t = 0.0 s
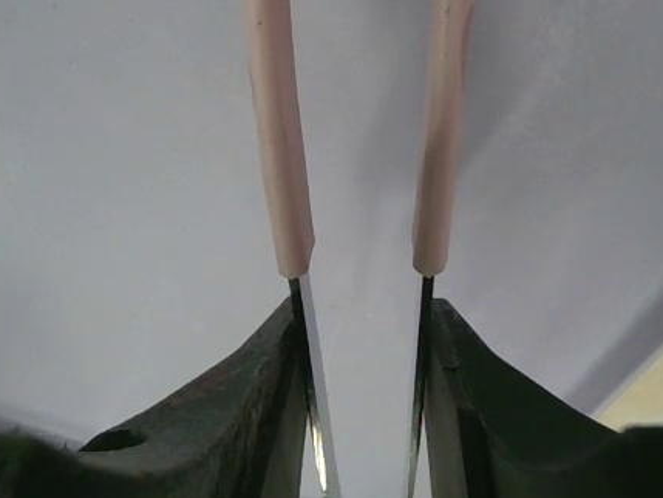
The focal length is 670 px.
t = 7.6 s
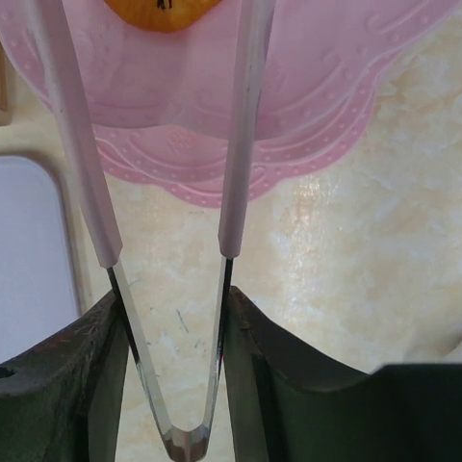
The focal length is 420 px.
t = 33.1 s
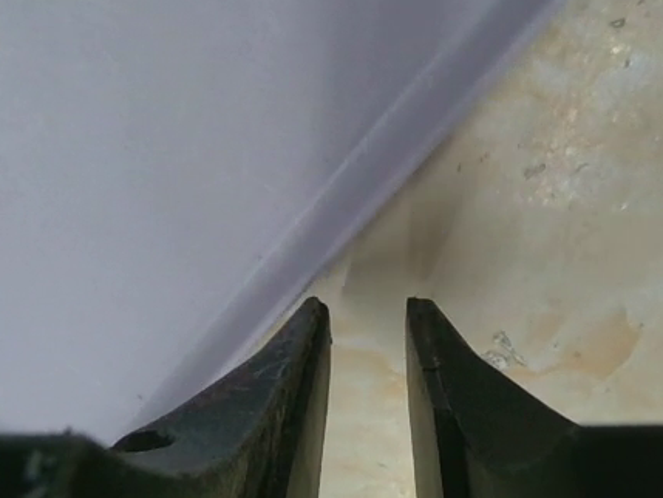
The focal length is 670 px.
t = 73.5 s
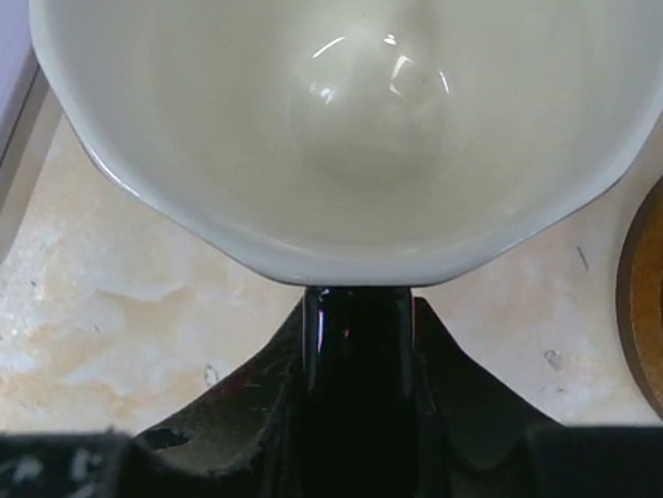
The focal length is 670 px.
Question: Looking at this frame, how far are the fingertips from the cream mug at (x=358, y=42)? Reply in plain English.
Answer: Straight-line range from the fingertips to the cream mug at (x=358, y=42): 0.060 metres.

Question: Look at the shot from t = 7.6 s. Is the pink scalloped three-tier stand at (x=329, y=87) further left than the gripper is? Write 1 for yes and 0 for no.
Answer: 0

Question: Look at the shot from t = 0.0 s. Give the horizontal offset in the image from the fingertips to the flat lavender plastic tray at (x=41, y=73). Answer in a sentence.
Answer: The lateral move that lines the hand up with the flat lavender plastic tray at (x=41, y=73) is 0.083 metres left.

